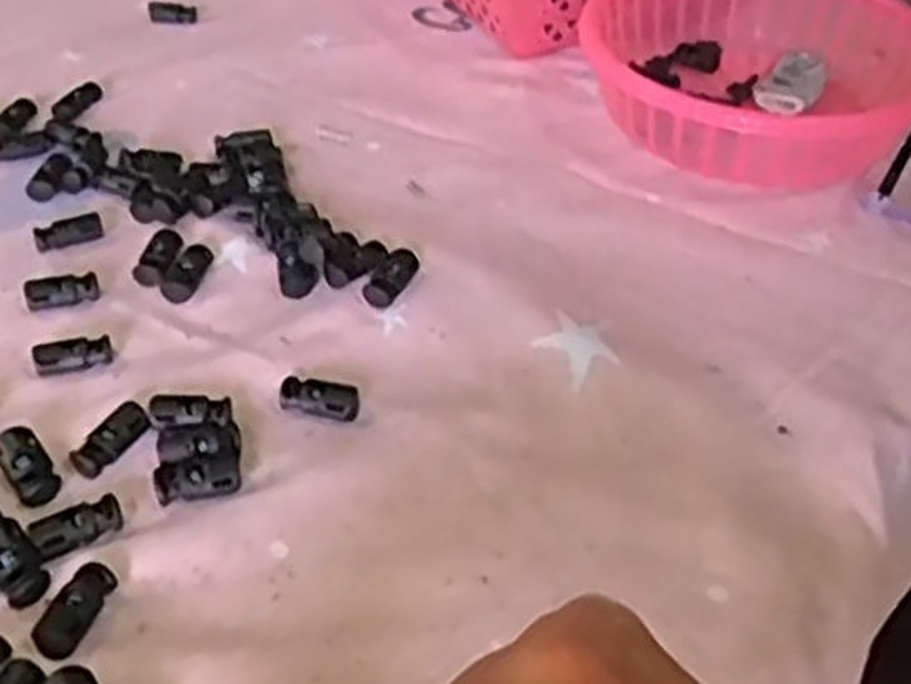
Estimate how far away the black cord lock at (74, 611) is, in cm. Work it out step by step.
Edges: (103, 564), (43, 655)
Actual size ≈ 3.1 cm
Size in pixels = √((103 - 43)² + (655 - 564)²) = 109 px
Focal length ≈ 1120 px
Distance from the camera = focal length · actual size / size in pixels = 1120 · 3.1 / 109 = 31.9 cm
